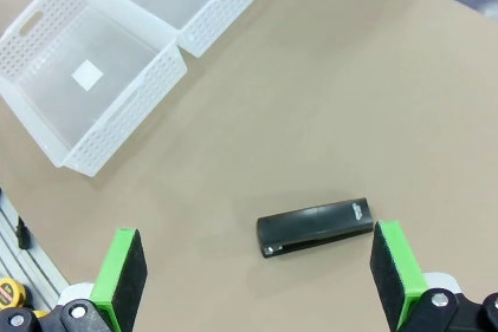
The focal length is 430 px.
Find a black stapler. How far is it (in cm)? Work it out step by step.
Pixel: (317, 227)
Endpoints: (258, 238), (371, 216)
Span in the image = √((371 - 258)² + (238 - 216)²) = 115 px
True span ≈ 11.2 cm
Distance = focal length × true span / span in the image = 430 × 11.2 / 115 = 41.9 cm
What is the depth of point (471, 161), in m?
0.430
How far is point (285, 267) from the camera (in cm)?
43.0
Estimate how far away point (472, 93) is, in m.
0.463
